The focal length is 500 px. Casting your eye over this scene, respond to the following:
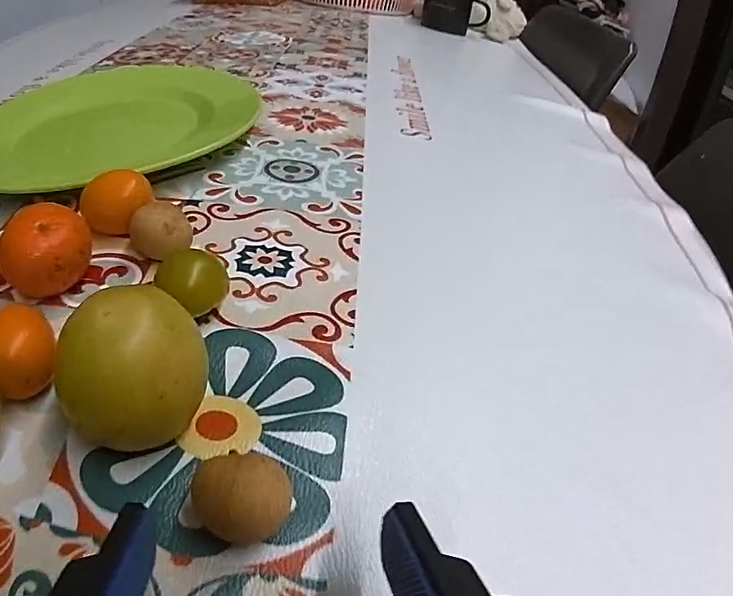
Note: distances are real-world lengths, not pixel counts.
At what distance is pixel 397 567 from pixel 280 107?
35.1 centimetres

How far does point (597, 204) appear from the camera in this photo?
355mm

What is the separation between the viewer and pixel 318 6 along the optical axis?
826mm

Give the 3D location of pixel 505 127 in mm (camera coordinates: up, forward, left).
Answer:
(158, 434, -131)

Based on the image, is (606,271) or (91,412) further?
(606,271)

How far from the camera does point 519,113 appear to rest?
485 millimetres

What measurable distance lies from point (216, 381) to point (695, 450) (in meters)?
0.22

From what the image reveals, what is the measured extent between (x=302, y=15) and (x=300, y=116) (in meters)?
0.49

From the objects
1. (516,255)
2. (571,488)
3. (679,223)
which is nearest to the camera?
(571,488)

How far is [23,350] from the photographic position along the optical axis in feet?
0.44

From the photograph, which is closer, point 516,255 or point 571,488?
point 571,488

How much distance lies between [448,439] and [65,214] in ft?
0.57

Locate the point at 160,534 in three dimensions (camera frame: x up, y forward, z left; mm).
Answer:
(-68, 124, 58)

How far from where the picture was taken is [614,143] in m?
0.49

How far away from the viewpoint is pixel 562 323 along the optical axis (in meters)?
0.23

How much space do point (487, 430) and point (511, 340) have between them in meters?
0.05

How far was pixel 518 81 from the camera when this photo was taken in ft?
2.01

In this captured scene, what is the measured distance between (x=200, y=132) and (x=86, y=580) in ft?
0.93

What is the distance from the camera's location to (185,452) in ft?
0.47

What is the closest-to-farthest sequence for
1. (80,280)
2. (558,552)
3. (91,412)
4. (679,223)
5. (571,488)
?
(91,412)
(558,552)
(571,488)
(80,280)
(679,223)

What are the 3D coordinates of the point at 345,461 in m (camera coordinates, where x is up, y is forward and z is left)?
(-0.052, 0.156, 0.006)

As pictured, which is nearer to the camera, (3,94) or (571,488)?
(571,488)

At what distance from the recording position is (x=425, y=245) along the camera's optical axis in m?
0.26
